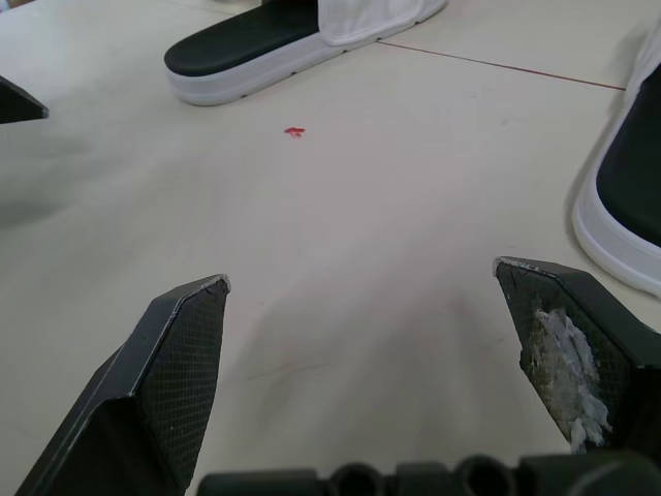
From the camera, how far is point (481, 465) in cm?
Answer: 5.4 cm
From the camera, how far is point (279, 110) in cm?
Answer: 26.2 cm
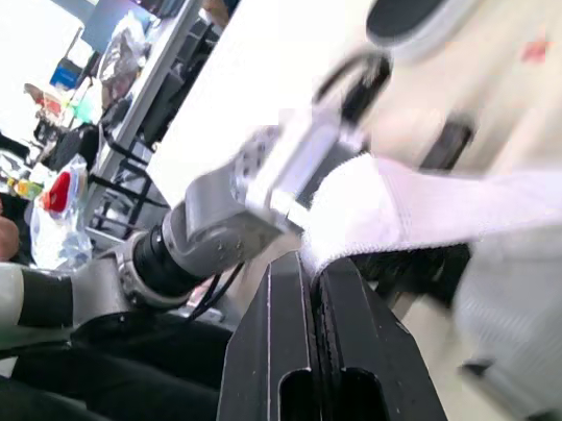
From the camera, how far is point (356, 281) in cm?
Answer: 7.6 cm
From the camera, how far is point (449, 13) in cm?
Answer: 30.2 cm
